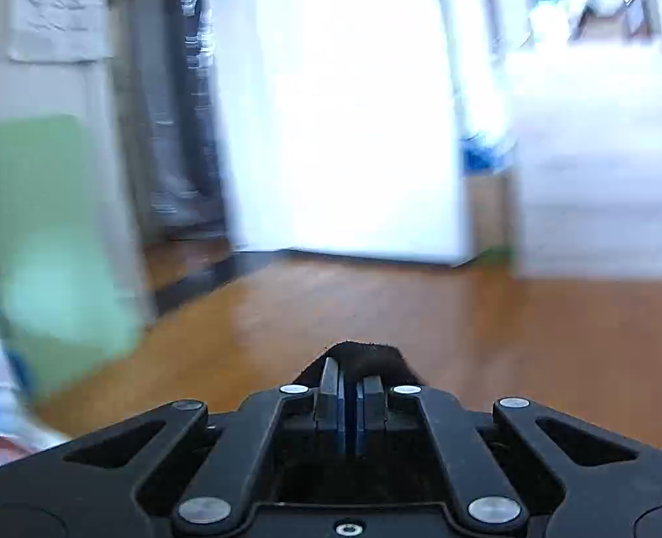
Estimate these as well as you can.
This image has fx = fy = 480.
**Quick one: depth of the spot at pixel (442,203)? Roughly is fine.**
Somewhere near 1.48 m.

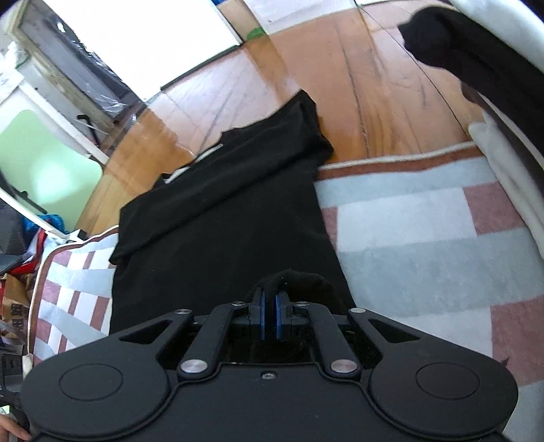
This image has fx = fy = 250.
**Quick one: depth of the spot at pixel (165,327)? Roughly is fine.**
Somewhere near 0.08 m.

